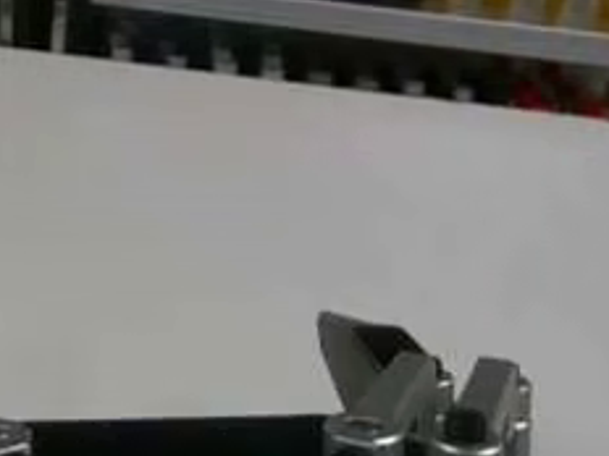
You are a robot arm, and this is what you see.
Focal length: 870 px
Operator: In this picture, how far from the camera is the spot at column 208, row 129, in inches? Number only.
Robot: 21.2
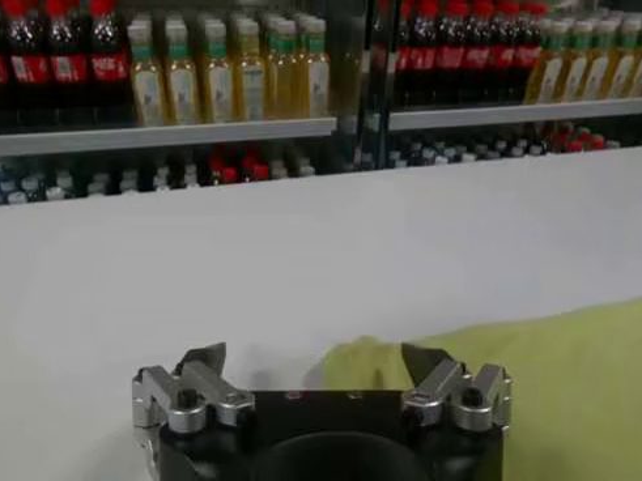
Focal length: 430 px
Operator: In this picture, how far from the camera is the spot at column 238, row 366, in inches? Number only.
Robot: 9.6
